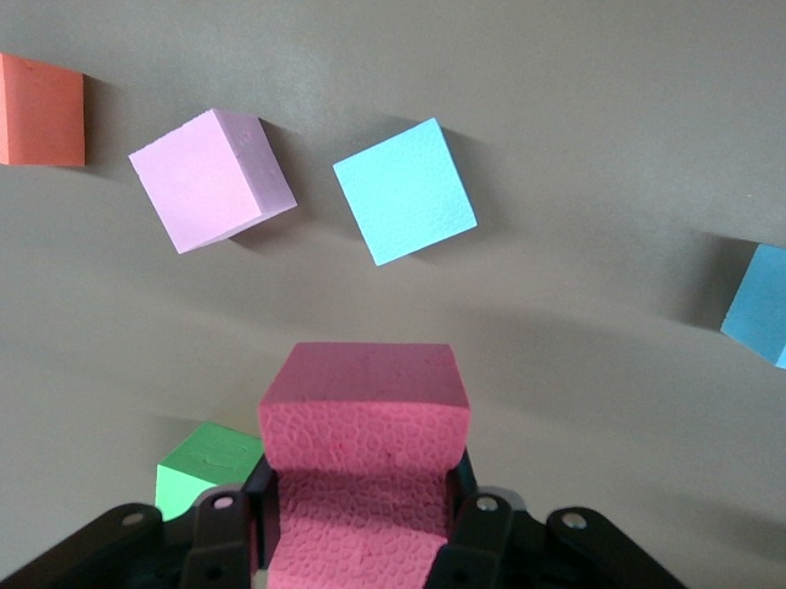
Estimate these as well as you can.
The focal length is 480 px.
Question: For someone standing in front of the camera and facing it, is the pink block seen at (211, 177) to their left or right?
Answer: Right.

Question: If the robot exchanged the positions of the blue cube seen at (402, 187) and the pink block seen at (211, 177), would the pink block seen at (211, 177) appear on the right or left of the blue cube seen at (402, 187)?
Answer: Right.

